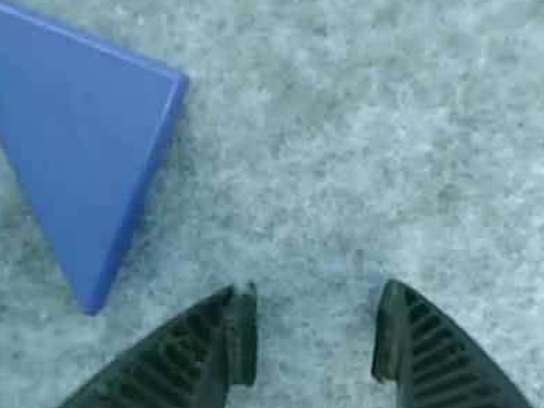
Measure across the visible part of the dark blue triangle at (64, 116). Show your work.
True size ≈ 3.0 cm
Endpoints: (3, 146), (165, 67)
Size in pixels = √((165 - 3)² + (146 - 67)²) = 180 px
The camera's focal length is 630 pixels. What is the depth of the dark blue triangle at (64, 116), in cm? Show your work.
Distance = focal length × true size / size in pixels = 630 × 3.0 / 180 = 10.5 cm
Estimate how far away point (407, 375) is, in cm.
9.4
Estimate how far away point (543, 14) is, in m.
0.114
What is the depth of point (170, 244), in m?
0.118
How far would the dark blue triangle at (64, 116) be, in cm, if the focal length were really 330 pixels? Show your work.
Distance = focal length × true size / size in pixels = 330 × 3.0 / 180 = 5.5 cm
